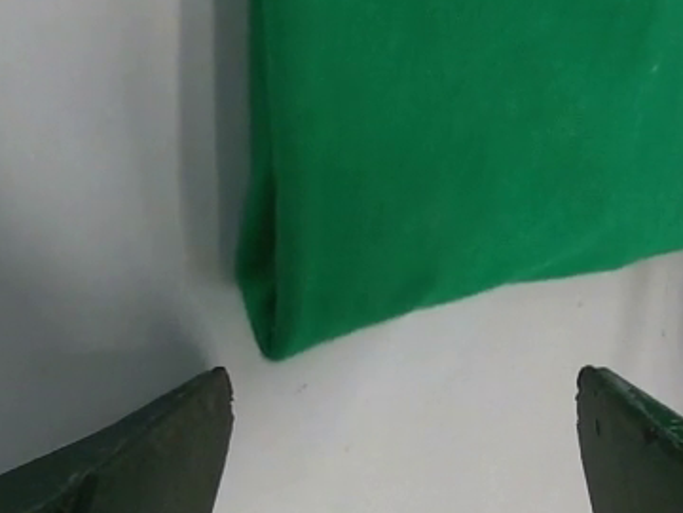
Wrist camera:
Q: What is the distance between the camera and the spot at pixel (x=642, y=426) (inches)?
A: 4 in
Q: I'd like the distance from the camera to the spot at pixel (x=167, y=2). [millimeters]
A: 131 mm
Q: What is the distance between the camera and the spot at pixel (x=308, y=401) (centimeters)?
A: 17 cm
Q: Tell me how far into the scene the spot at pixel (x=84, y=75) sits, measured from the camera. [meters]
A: 0.12 m
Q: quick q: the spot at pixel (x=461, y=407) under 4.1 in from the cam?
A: Nope
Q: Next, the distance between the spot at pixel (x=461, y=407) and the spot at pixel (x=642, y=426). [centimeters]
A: 11 cm
